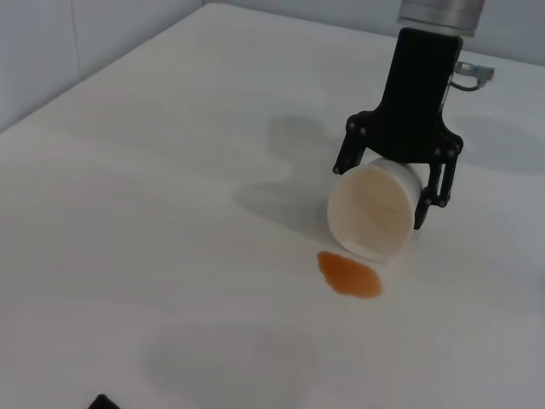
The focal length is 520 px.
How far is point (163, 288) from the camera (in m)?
0.360
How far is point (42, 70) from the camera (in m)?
0.535
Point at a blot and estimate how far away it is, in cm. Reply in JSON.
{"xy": [351, 277], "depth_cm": 39.2}
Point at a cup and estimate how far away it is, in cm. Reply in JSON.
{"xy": [373, 199], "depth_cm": 40.3}
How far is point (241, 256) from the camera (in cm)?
39.5
